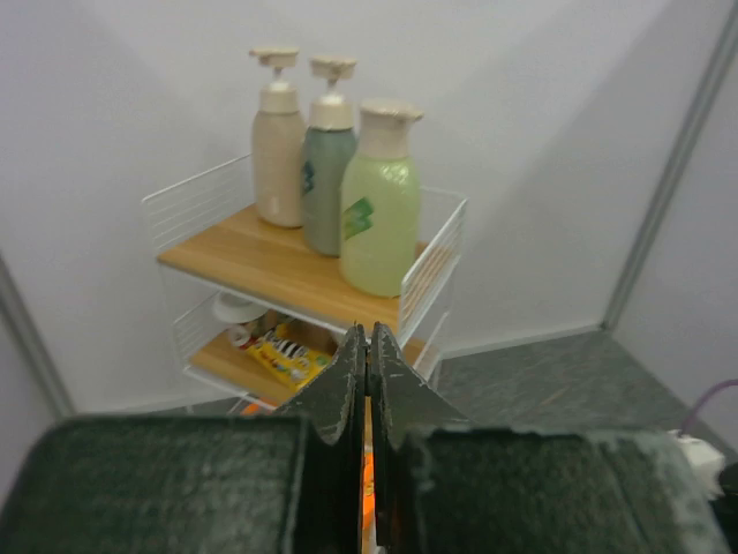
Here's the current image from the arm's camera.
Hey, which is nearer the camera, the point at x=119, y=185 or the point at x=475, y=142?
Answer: The point at x=119, y=185
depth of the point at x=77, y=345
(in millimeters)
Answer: 751 millimetres
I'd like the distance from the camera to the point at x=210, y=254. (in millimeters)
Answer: 513 millimetres
